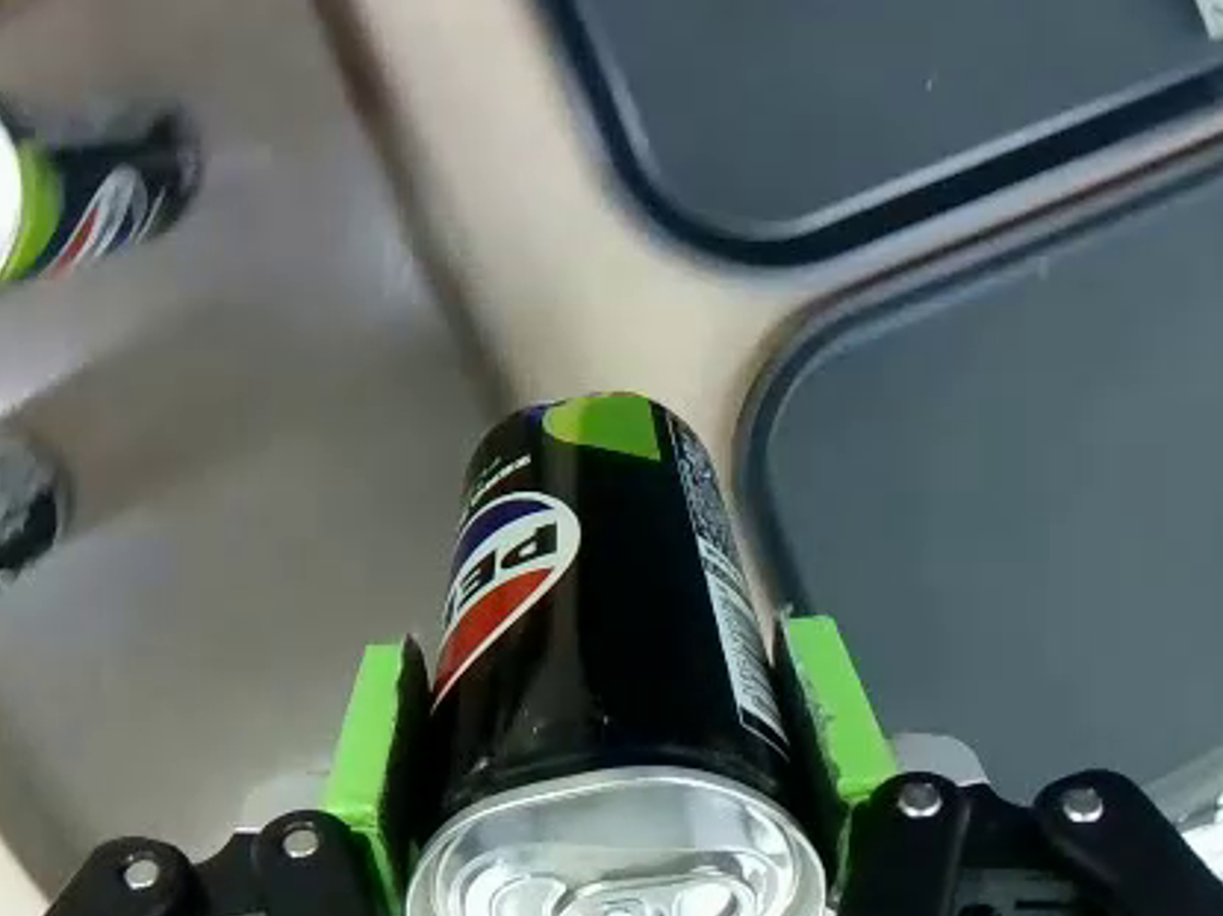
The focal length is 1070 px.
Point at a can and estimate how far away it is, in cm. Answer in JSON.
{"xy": [617, 879], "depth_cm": 10.7}
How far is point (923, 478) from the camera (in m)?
0.35
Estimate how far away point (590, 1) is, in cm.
31.5
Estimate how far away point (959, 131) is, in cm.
31.9
